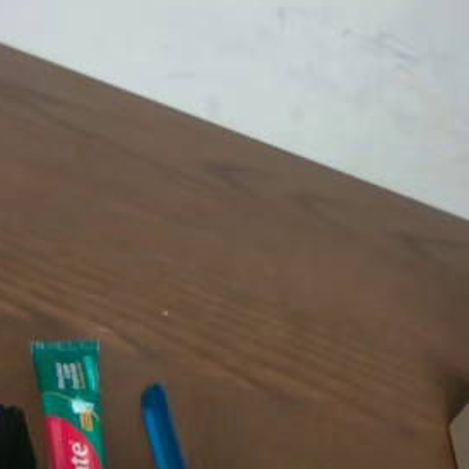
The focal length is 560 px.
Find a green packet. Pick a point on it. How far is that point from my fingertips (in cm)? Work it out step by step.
Where the fingertips would meet: pixel (276, 431), depth ≈ 9.5 cm
Green packet: pixel (65, 360), depth ≈ 28.3 cm
Ahead = object depth − fingertip depth = 28.3 − 9.5 = 18.8 cm
Right of the fingertips ≈ -10.9 cm
Down from the fingertips ≈ 3.0 cm
Total distance = √(ahead² + right² + down²) = √(18.8² + (-10.9)² + 3.0²) = 21.9 cm
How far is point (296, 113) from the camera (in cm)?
60.2
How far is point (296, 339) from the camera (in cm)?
37.8
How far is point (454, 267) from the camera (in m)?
0.547
